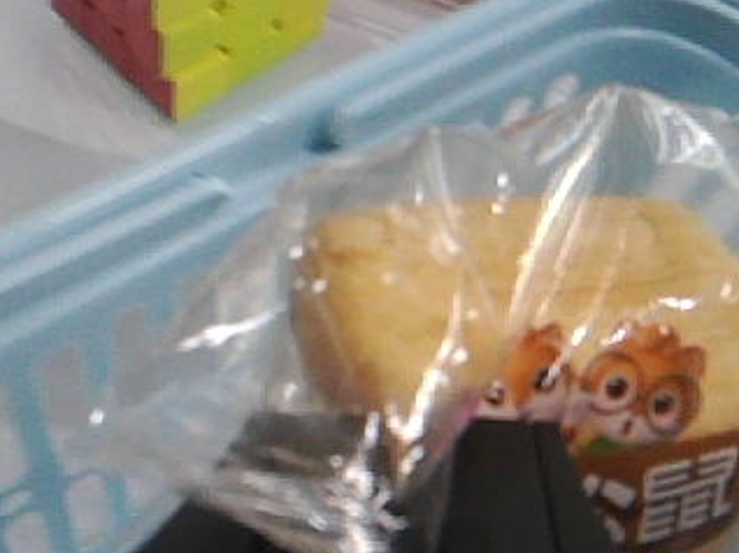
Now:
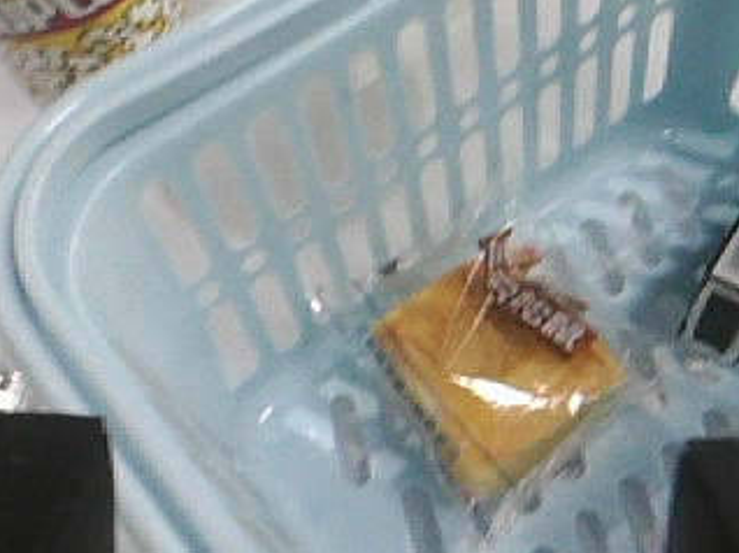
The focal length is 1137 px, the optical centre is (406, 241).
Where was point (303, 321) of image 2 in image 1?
[69, 551]
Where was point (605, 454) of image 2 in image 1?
out of view
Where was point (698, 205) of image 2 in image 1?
hidden
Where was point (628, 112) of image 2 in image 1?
hidden
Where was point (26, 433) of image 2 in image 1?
on the gripper
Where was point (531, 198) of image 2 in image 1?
hidden
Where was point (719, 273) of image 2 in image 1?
hidden
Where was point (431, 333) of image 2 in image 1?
out of view
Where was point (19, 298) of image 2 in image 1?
out of view
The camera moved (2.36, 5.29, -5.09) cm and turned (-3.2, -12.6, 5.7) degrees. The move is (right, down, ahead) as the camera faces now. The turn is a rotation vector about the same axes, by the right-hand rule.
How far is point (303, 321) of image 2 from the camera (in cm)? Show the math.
Match in image 1: (69, 551)
Lens distortion: small
Without the rotation = (69, 551) rotated by (3.2, 12.6, -5.7) degrees = (358, 492)
Disparity in y = 492 - 321 = 171 px
Pixels from centre = 492 - 241 = 251 px
Depth = (focal length * move down - pixels from centre * move ahead) / disparity = (1137 * 5.29 - 251 * (-5.09)) / 171 = (6014.73 - (-1277.59)) / 171 = 7292.32 / 171 = 42.6 cm
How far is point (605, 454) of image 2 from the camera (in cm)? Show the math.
Match in image 1: out of view, so can't triangulate
Estimated depth ~ 43.5 cm
